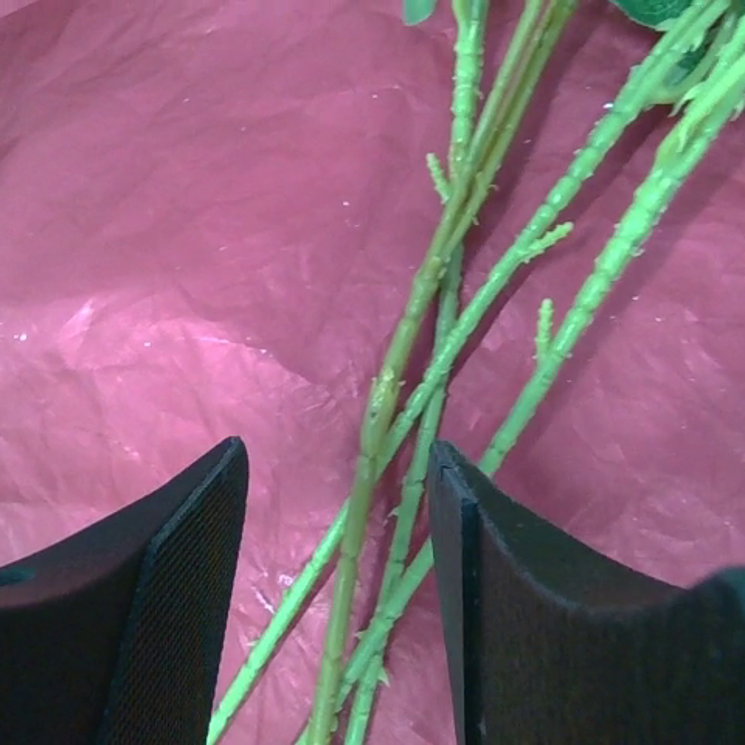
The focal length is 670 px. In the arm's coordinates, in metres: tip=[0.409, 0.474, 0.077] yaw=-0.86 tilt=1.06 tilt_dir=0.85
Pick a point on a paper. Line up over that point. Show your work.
Paper: at (185, 210)
Where the gripper would land: (368, 461)
Offset right in the picture ≈ -0.061 m
Offset up in the picture ≈ 0.080 m
Picture right, in the arm's axes = (cos(yaw), sin(yaw)) = (cos(-0.86), sin(-0.86)) = (0.652, -0.758)
Picture up, in the arm's axes = (-sin(yaw), cos(yaw)) = (0.758, 0.652)
Move = offset right × picture right + offset up × picture up = -0.061 × (0.652, -0.758) + 0.080 × (0.758, 0.652) = (0.021, 0.098) m
New position = tip + move = (0.409, 0.474) + (0.021, 0.098) = (0.430, 0.572) m
Distance to move = √(0.021² + 0.098²) = 0.100 m
Already lined up (within 0.02 m)? 0.100 ≥ 0.02, so no
